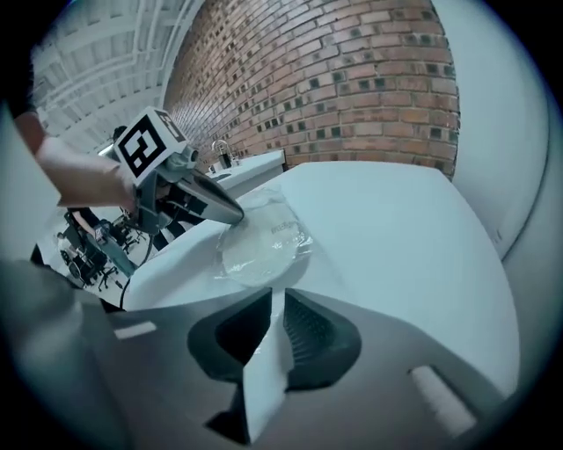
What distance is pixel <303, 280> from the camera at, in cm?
13.6 cm.

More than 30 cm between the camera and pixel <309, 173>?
Yes.

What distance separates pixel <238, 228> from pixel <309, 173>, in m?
0.368 m.

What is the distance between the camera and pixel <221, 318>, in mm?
60 mm.

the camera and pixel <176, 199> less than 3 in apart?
No.

